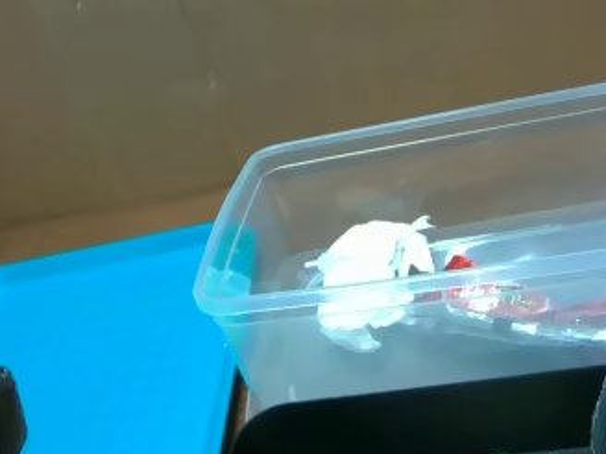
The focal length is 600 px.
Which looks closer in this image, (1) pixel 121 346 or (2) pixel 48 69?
(1) pixel 121 346

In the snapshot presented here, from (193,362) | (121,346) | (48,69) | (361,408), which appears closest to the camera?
(361,408)

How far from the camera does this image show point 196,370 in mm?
402

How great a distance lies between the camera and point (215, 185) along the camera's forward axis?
660mm

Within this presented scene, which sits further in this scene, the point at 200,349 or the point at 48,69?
the point at 48,69

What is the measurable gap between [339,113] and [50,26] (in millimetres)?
300

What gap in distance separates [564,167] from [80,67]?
1.528 feet

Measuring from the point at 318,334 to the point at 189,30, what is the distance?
1.293 ft

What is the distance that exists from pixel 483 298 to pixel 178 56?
1.404 feet

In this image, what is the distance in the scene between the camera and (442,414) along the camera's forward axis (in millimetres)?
287

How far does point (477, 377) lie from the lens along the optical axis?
0.974 feet

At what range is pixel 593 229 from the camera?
0.418 metres

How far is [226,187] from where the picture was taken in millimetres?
659

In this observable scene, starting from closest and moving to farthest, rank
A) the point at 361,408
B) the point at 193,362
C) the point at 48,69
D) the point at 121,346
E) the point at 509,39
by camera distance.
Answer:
the point at 361,408, the point at 193,362, the point at 121,346, the point at 509,39, the point at 48,69

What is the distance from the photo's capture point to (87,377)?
16.69 inches

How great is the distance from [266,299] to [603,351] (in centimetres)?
16.1

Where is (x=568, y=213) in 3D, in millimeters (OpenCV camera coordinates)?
(191, -10, 431)

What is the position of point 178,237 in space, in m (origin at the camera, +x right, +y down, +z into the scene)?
(-0.113, 0.008, 0.550)

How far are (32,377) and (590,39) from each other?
0.553 metres

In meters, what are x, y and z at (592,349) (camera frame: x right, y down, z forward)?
(0.137, 0.058, 0.287)

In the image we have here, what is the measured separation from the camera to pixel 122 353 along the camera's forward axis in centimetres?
43.8

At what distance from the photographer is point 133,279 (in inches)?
20.75

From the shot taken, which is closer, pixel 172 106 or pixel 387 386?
pixel 387 386
